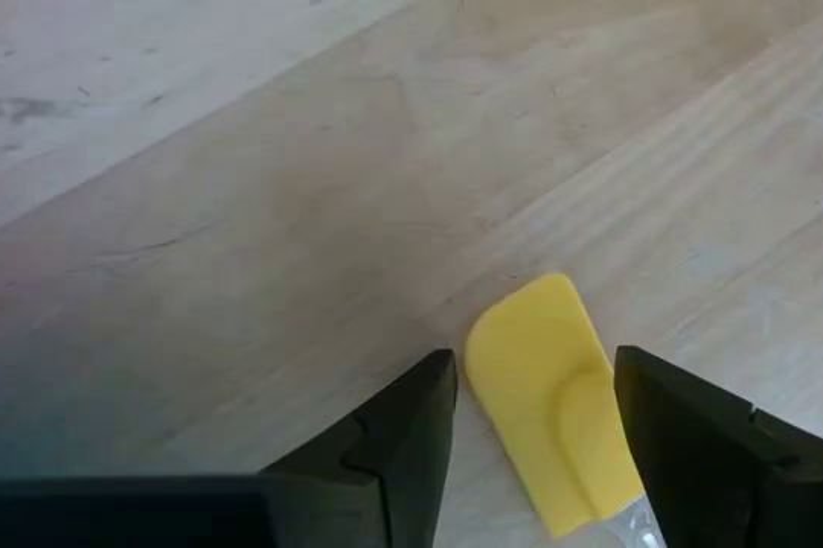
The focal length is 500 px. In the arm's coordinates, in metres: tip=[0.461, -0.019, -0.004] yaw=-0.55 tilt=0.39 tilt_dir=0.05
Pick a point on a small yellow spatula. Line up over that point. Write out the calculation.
Small yellow spatula: at (538, 370)
Going straight down, the gripper lands at: (529, 365)
Offset right in the image ≈ -0.001 m
Offset up in the image ≈ 0.000 m
Image right, in the arm's axes = (cos(yaw), sin(yaw)) = (cos(-0.55), sin(-0.55)) = (0.853, -0.523)
Image up, in the arm's axes = (-sin(yaw), cos(yaw)) = (0.523, 0.853)
Move = offset right · image right + offset up · image up = -0.001 · (0.853, -0.523) + 0.000 · (0.523, 0.853) = (-0.001, 0.001) m
Target = tip + move = (0.461, -0.019) + (-0.001, 0.001) = (0.460, -0.018) m
Length of the move = √((-0.001)² + 0.001²) = 0.001 m
Lined up to begin with (within 0.02 m)? 0.001 < 0.02, so yes
